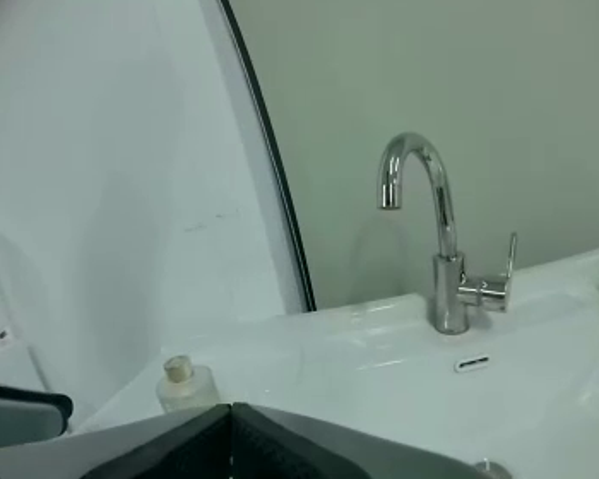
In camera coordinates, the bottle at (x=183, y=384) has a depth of 22.5 cm.
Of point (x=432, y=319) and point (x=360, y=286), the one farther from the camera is point (x=360, y=286).
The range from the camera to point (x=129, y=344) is 50.0 cm.
